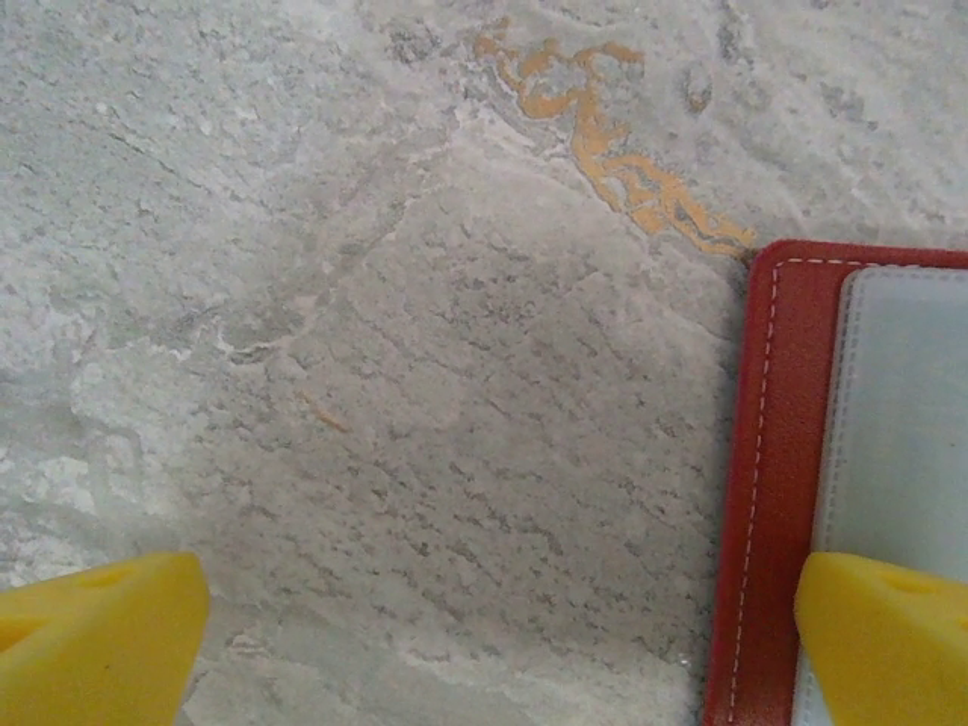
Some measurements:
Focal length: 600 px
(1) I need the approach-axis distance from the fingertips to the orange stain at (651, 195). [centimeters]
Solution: ~3.3 cm.
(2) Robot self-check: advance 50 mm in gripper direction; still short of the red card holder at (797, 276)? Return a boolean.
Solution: False
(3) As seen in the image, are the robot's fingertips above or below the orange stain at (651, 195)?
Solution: Below.
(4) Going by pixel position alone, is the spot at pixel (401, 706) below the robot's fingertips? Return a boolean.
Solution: True.
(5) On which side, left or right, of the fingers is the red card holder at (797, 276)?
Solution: Right.
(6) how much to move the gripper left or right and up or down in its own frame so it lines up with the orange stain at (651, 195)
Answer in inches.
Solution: 1.0 in right, 2.1 in up.
